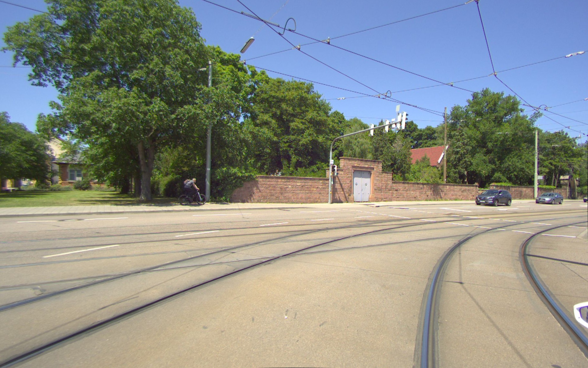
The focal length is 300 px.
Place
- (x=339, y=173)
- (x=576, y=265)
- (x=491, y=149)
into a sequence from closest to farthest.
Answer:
(x=576, y=265) < (x=339, y=173) < (x=491, y=149)

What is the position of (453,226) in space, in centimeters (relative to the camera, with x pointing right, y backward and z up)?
(643, -1232, -157)

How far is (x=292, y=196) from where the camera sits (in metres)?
24.3

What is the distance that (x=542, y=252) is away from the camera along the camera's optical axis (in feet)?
24.3

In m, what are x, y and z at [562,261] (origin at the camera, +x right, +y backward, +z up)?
(5.79, -6.55, -1.56)

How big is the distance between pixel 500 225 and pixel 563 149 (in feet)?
195

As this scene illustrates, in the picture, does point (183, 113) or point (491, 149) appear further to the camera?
point (491, 149)

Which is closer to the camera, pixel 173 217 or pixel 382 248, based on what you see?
pixel 382 248

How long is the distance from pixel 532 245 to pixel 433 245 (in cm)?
287

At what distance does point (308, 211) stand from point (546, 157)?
6116 cm

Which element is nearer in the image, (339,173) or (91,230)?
(91,230)

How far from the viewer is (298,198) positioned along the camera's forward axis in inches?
969

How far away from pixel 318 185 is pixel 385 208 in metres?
6.76

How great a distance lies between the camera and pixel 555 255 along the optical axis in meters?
7.03

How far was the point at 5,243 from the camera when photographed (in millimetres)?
7491

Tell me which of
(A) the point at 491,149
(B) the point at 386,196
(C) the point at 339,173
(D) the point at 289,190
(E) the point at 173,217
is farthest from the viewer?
(A) the point at 491,149

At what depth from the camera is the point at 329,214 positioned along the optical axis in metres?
16.1

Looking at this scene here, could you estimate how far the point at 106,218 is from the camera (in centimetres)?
1229

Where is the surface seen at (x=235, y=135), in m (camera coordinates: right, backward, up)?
(-4.76, -23.66, 3.85)

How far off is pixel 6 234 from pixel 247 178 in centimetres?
1438

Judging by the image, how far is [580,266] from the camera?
239 inches

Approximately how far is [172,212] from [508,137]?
6263 cm

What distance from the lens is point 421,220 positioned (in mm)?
14432
